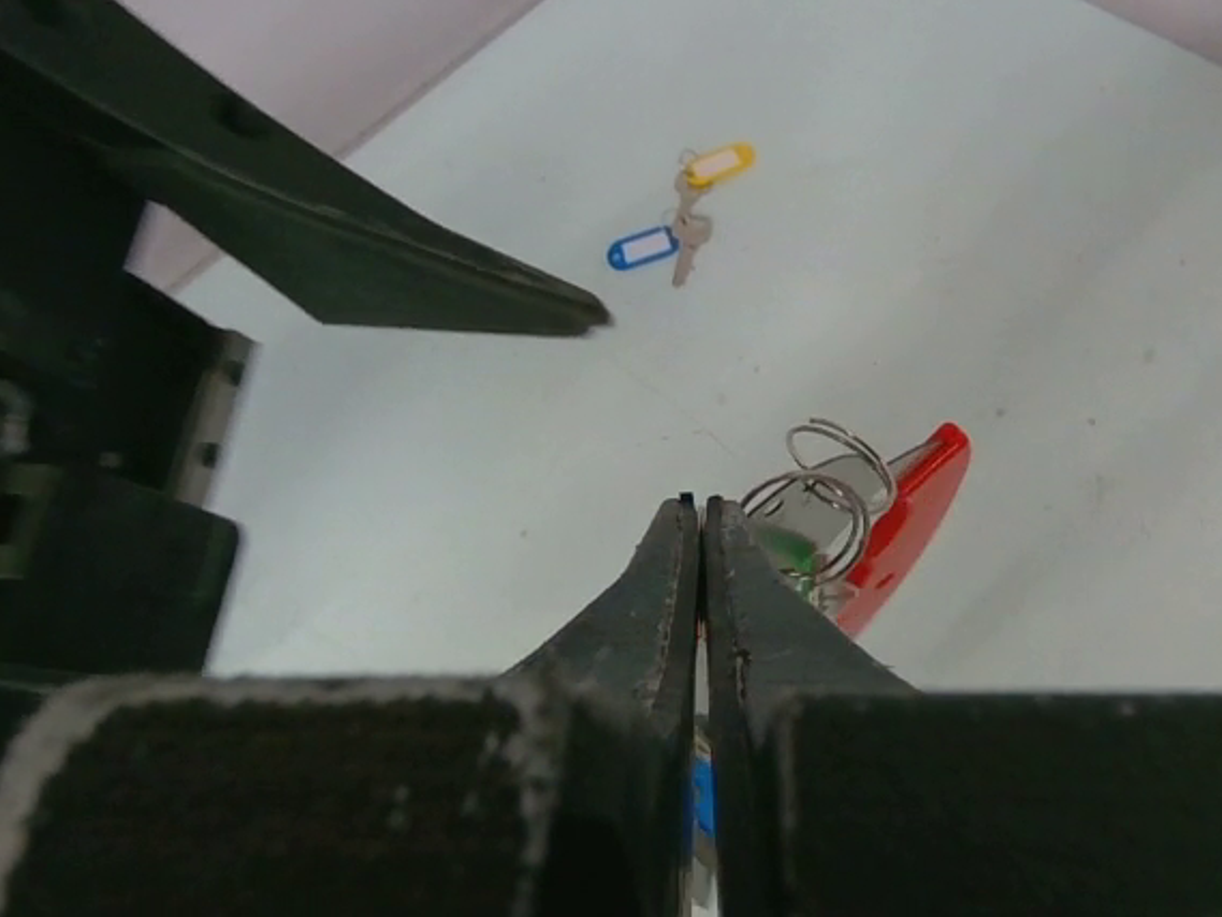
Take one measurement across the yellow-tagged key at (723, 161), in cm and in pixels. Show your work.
True size ≈ 4.7 cm
Edges: (686, 177), (751, 150)
Size in the image = √((751 − 686)² + (177 − 150)²) = 70 px
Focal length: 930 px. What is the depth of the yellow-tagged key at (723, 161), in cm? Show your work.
Distance from the camera = focal length × true size ÷ size in the image = 930 × 4.7 ÷ 70 = 62.4 cm
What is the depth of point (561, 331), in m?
0.206
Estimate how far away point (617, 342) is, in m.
0.568
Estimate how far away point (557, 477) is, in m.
0.537
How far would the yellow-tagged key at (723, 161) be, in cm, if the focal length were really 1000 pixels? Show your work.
Distance from the camera = focal length × true size ÷ size in the image = 1000 × 4.7 ÷ 70 = 67.1 cm
